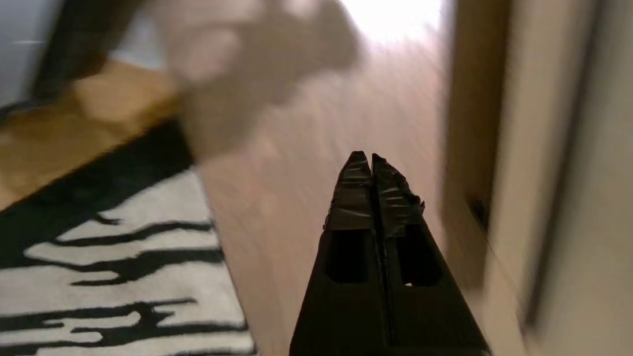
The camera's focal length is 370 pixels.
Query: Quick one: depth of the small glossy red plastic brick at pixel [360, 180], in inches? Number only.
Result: No small glossy red plastic brick visible
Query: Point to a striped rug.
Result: [108, 280]
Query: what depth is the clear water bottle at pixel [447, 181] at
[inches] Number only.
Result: Not in view
